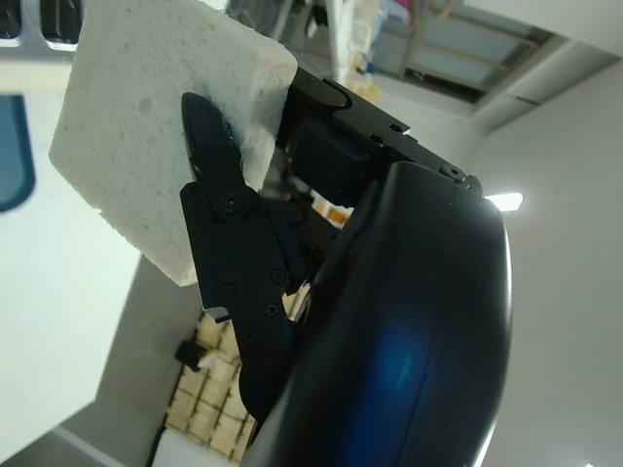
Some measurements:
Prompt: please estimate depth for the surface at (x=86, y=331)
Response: Relative to the camera, the surface at (x=86, y=331) sits at a depth of 58.4cm.

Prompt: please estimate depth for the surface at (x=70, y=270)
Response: Relative to the camera, the surface at (x=70, y=270) sits at a depth of 48.7cm.

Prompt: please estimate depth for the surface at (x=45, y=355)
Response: Relative to the camera, the surface at (x=45, y=355) sits at a depth of 50.1cm.

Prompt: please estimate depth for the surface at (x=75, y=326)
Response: Relative to the camera, the surface at (x=75, y=326) sits at a depth of 54.7cm.

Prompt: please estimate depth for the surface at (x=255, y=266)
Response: Relative to the camera, the surface at (x=255, y=266) sits at a depth of 7.5cm.

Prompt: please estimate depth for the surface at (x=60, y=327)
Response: Relative to the camera, the surface at (x=60, y=327) sits at a depth of 51.3cm.

